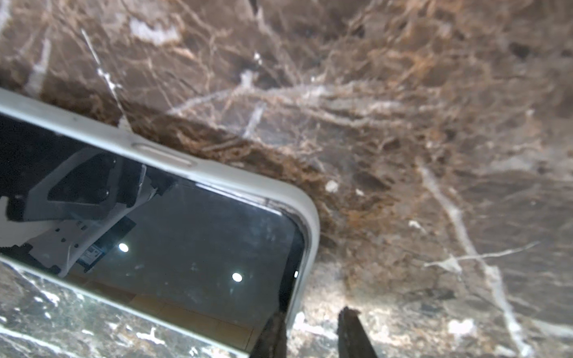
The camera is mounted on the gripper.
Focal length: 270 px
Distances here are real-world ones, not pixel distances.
Question: distance between pixel (421, 324) and pixel (453, 235)?
Answer: About 38mm.

Question: distance between pixel (145, 251) and pixel (305, 79)?
Answer: About 86mm.

Question: distance between pixel (125, 113) and pixel (313, 1)?
Answer: About 71mm.

Question: Is pixel (305, 79) further away from the camera than pixel (421, 324)?
Answer: No.

Question: Range to pixel (453, 235)?
Answer: About 82mm.

Question: Which is closer to the camera if you compare pixel (145, 251) and pixel (313, 1)?
Answer: Pixel (313, 1).

Question: What depth would a depth sensor at the camera report for pixel (125, 113)?
Answer: About 97mm.

